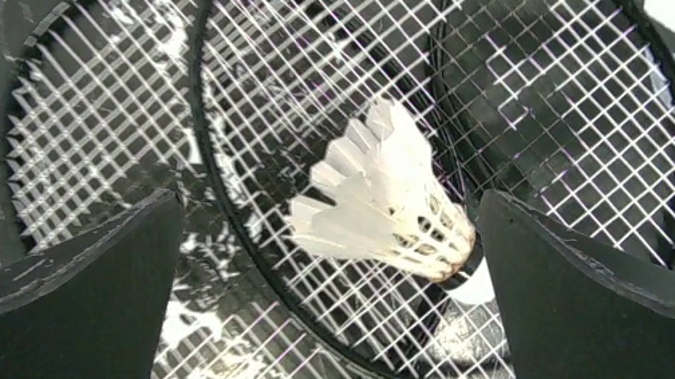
(1) the depth at the white shuttlecock @ (394,214), in cm?
Solution: 19.1
(2) From the wrist camera, does the white shuttlecock @ (394,214) show up left or right of the gripper?
Solution: right
